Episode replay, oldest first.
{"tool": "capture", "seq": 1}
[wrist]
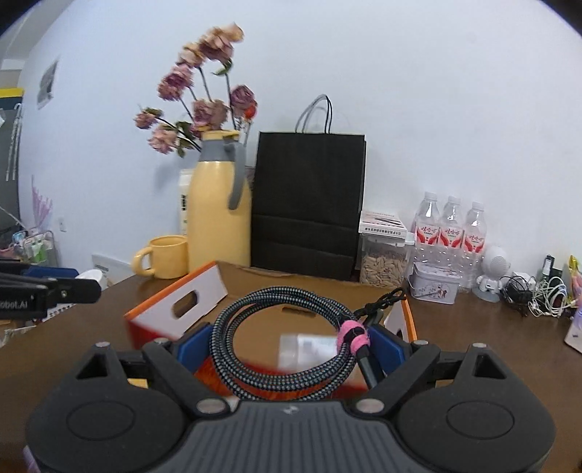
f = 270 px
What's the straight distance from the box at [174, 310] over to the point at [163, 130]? Approximately 42.6 cm.
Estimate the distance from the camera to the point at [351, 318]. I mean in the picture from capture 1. 14.0 cm or so.
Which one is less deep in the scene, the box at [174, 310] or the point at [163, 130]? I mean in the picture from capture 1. Pretty sure it's the box at [174, 310].
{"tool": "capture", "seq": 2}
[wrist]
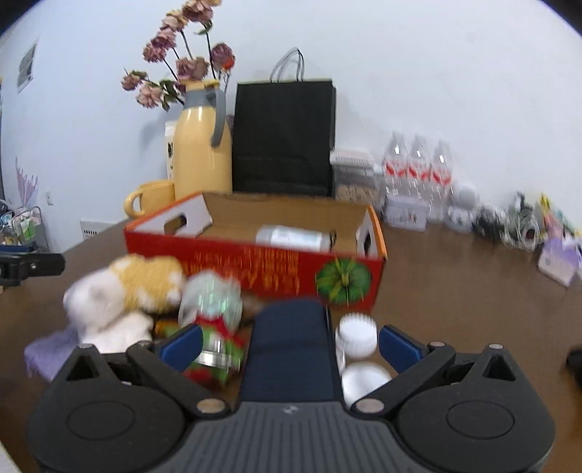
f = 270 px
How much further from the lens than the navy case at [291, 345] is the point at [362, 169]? My estimate is 43.1 cm.
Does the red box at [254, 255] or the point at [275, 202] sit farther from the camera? The point at [275, 202], it's more distant.
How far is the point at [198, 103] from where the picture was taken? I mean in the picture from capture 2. Roughly 48.8 cm.
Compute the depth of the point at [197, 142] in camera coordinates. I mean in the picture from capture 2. Approximately 50.7 cm.
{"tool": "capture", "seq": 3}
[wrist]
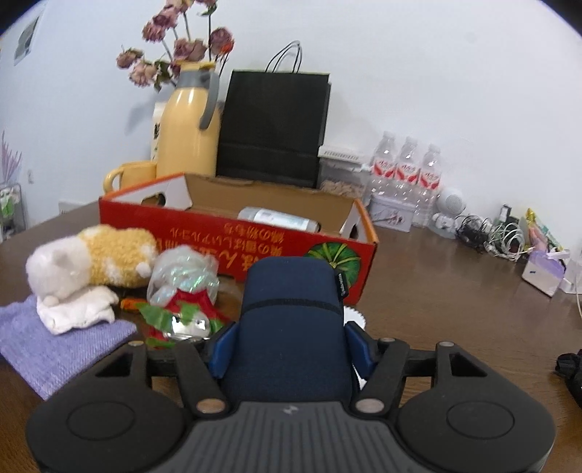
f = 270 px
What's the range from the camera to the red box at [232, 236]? Its depth is about 25.7 cm.
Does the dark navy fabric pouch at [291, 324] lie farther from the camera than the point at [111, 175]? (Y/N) N.
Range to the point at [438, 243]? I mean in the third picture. That's 55.5 cm.
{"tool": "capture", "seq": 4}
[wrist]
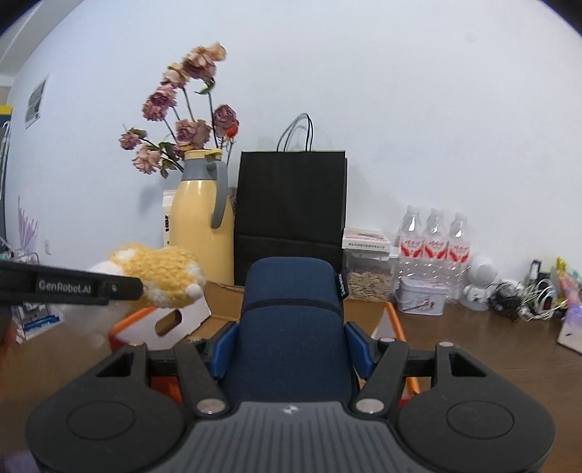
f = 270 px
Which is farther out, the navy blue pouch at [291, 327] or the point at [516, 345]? The point at [516, 345] sits farther back.
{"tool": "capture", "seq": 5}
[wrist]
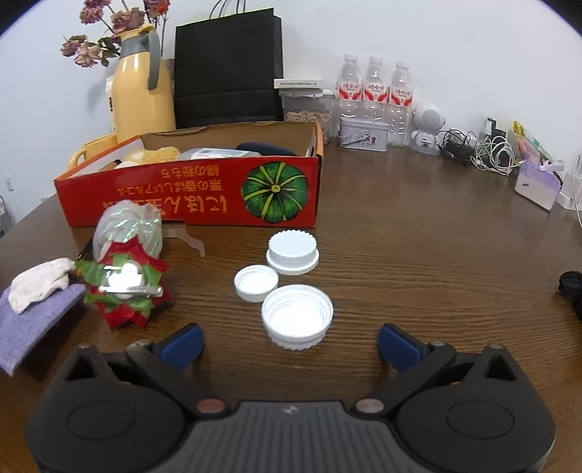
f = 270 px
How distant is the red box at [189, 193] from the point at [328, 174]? About 22.3 cm apart.
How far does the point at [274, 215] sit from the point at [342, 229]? It comes to 6.7 cm.
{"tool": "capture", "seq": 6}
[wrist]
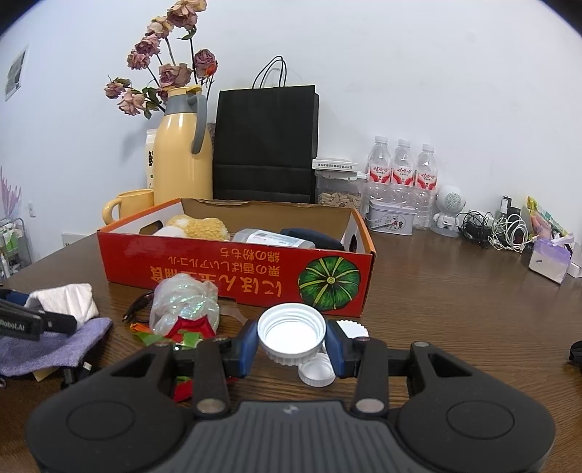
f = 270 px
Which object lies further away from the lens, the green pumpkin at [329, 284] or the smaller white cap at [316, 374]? It would be the green pumpkin.
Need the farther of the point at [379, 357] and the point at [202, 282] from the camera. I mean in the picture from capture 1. The point at [202, 282] lies farther out.
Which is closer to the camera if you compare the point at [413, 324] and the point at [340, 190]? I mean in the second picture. The point at [413, 324] is closest.
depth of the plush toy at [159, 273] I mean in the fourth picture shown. Approximately 19.9 cm.
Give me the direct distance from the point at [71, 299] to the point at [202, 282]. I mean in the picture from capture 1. Close to 30.2 cm.
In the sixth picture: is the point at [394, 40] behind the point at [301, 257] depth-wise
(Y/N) Y.
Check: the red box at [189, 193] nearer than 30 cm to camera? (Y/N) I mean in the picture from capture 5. Y.
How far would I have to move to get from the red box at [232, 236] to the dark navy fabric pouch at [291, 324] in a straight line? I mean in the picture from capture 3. Looks like 15.0 cm.
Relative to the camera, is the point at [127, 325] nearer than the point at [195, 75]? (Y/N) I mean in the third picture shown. Y.
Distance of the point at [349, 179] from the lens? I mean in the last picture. The point at [349, 179] sits about 55.5 cm away.
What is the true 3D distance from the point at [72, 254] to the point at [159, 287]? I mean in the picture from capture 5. My estimate is 17.9 cm.
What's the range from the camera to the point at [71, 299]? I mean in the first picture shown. The point at [71, 299] sits about 12.8 cm away.
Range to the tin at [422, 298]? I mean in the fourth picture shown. Close to 52.2 cm.
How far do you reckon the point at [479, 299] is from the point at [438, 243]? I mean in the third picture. Around 25.0 cm.
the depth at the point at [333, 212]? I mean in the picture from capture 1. About 56.8 cm from the camera.
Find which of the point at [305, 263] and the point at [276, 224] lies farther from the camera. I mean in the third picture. The point at [276, 224] sits farther back.
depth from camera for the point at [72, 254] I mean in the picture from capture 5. Its depth is about 22.6 cm.
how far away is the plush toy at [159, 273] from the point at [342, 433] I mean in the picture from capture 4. Close to 19.4 cm.
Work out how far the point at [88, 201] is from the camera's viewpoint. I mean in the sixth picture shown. Looks like 89.1 cm.
